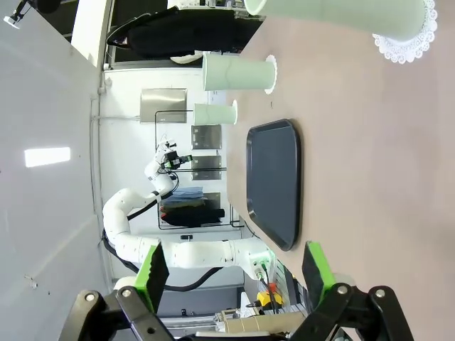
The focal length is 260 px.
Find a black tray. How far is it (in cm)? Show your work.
Location: (274, 145)
Edges: (274, 121), (274, 241)
Apparent size = 241 - 121 = 120 px
Physical size ~ 26.4 cm
Depth = focal length * physical size / apparent size = 260 * 26.4 / 120 = 57.2 cm
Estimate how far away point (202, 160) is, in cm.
440.3
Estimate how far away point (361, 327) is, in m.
0.085
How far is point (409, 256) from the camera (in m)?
0.206
